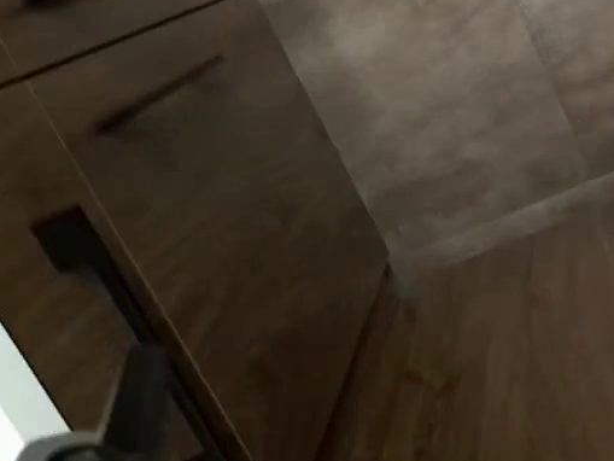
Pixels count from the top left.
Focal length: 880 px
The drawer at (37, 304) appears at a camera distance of 50.5 cm.
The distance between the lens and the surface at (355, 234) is 109.2 cm.
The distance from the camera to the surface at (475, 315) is 98.3 cm.
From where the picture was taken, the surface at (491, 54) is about 116.7 cm away.
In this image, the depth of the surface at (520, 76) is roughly 117.0 cm.
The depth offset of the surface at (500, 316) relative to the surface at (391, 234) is -33.3 cm.
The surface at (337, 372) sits 87.5 cm from the camera.
